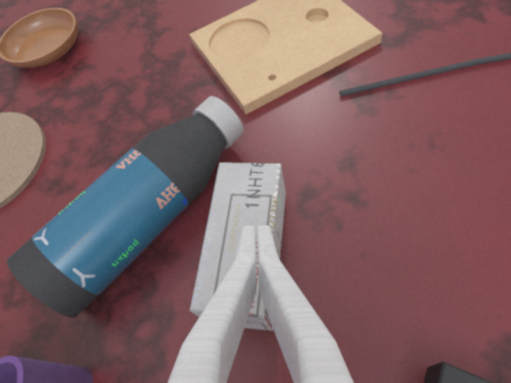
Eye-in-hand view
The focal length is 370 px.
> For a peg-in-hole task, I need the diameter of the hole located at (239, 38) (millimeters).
47
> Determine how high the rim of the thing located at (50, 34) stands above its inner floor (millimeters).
12
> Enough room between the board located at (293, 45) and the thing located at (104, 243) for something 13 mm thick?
Yep
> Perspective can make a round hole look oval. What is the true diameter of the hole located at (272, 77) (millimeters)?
6
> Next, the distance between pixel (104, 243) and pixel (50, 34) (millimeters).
256
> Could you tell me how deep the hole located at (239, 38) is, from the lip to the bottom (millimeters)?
3
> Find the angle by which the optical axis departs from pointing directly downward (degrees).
31
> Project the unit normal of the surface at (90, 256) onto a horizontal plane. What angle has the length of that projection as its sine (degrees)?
50
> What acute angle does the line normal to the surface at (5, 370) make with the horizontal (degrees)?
0
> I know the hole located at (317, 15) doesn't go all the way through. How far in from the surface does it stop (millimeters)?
6
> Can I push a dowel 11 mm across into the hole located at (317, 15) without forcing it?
Yep
